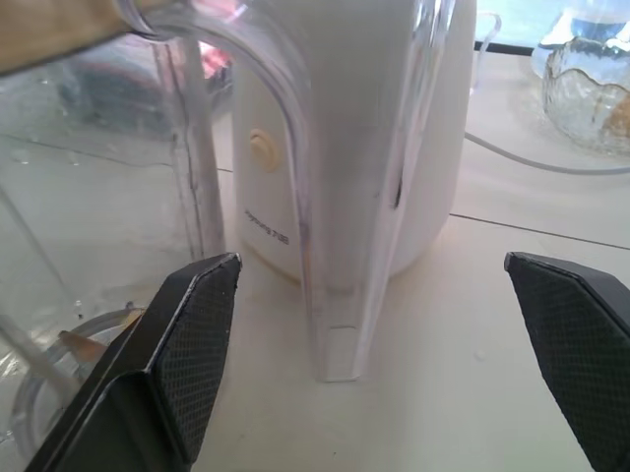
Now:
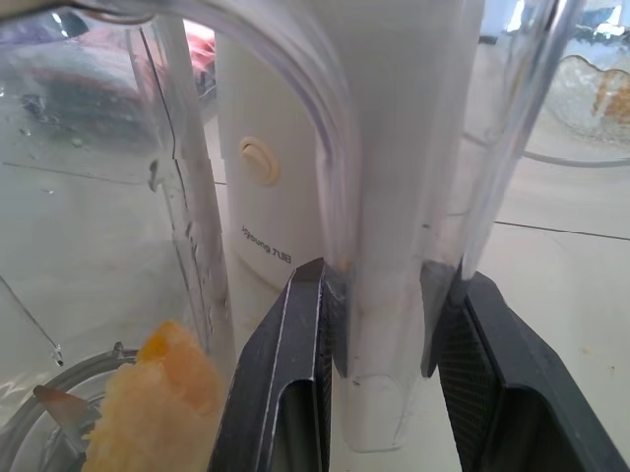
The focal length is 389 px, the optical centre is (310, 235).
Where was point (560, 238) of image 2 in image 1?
[545, 239]
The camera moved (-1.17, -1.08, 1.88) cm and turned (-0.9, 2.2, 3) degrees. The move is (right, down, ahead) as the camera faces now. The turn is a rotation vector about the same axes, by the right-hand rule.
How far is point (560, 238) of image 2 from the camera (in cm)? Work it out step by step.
Same point in image 1: (545, 239)
Lens distortion: small
Corrected for the turn = (545, 239) rotated by (0.9, -2.2, -3) degrees = (525, 221)
Shift in x = 525 - 560 = -35 px
Pixels from centre = 525 - 310 = 215 px
Depth = (focal length × move right - pixels from centre × move ahead) / shift = (389 × (-1.17) - 215 × 1.88) / (-35) = (-455.13 - 404.2) / (-35) = -859.33 / (-35) = 24.6 cm
